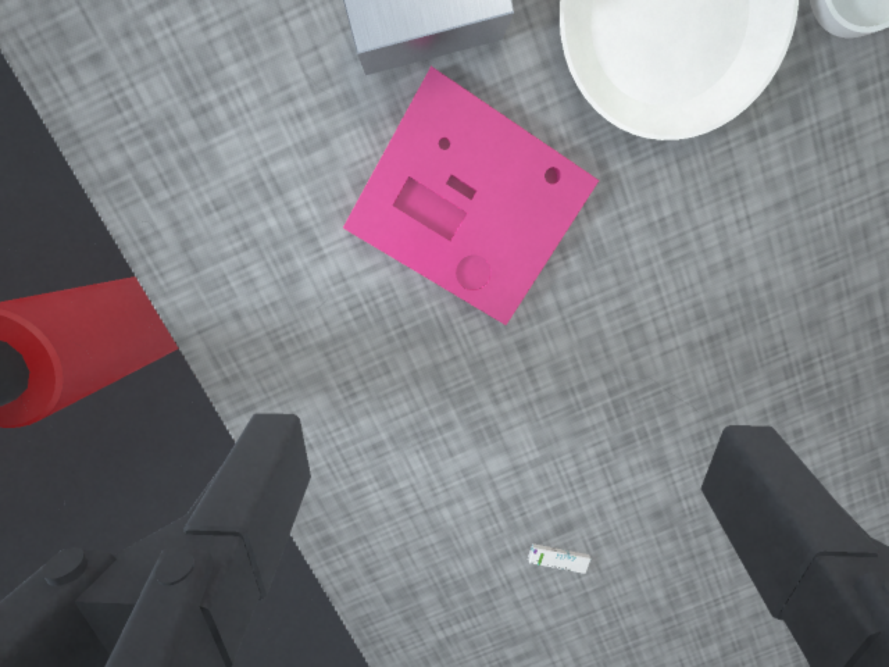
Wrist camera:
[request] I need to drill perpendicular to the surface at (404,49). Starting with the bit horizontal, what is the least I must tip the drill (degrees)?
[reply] 0°
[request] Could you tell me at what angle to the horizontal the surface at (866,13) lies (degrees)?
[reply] 0°
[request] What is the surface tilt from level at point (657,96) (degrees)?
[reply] 0°
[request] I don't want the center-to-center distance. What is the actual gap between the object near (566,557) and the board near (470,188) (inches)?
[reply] 8 in
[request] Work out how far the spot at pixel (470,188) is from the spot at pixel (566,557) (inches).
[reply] 12 in
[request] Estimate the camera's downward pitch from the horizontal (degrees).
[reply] 76°
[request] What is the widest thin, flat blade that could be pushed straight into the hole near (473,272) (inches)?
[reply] 1 in
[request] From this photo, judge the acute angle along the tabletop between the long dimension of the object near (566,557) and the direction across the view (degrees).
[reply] 14°
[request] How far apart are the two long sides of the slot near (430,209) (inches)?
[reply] 1 in
